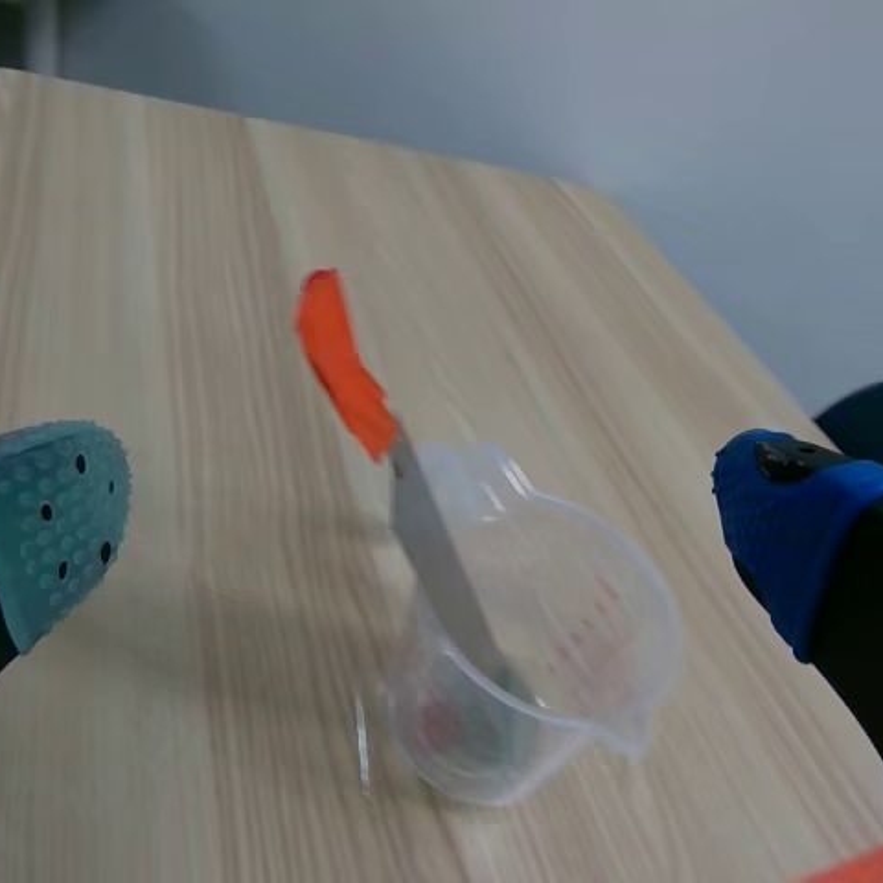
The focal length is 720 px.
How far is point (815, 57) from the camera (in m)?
0.675
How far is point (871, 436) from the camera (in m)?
0.564
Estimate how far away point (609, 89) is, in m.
0.735
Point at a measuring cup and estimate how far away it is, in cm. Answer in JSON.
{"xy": [580, 611], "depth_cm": 28.6}
